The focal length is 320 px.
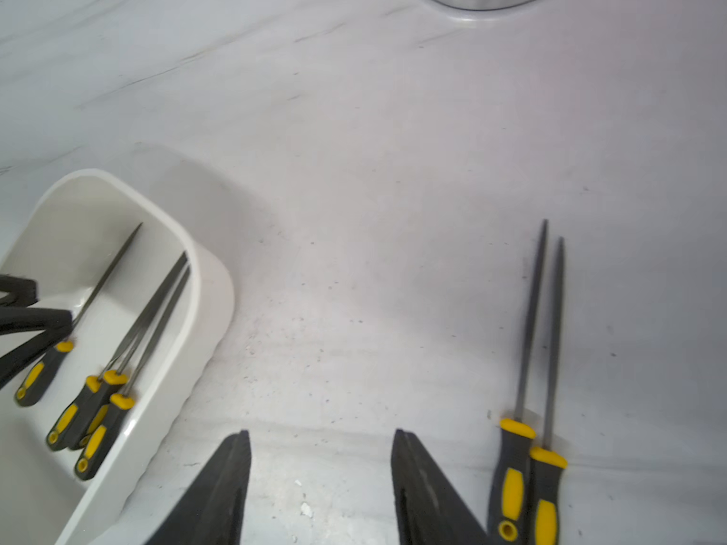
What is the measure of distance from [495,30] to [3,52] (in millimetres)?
595

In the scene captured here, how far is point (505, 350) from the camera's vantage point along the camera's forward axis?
0.705 feet

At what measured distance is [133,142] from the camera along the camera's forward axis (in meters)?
0.29

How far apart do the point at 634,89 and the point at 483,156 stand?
0.332ft

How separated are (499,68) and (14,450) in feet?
1.59

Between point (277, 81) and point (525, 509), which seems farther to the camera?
point (277, 81)

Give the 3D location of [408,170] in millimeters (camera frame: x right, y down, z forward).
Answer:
(32, -72, 248)

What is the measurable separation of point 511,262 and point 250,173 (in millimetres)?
212

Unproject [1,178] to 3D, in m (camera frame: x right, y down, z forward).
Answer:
(-0.417, -0.101, 0.313)

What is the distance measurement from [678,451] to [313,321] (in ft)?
0.70

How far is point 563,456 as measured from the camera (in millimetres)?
200

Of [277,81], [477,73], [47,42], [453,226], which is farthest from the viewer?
[47,42]

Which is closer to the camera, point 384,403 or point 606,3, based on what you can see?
point 384,403

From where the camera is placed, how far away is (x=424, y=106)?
0.26 meters

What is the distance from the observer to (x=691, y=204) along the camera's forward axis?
0.22 metres

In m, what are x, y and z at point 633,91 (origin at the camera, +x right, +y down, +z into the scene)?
(0.177, -0.113, 0.238)

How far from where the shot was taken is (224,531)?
7.2 centimetres

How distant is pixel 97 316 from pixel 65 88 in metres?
0.27

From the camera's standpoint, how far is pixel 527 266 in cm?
22.3

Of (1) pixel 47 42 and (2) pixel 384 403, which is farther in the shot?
(1) pixel 47 42

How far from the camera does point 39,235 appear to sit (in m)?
0.22

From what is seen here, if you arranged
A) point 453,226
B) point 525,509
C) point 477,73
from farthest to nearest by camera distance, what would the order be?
point 477,73, point 453,226, point 525,509

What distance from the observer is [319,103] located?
0.889 ft
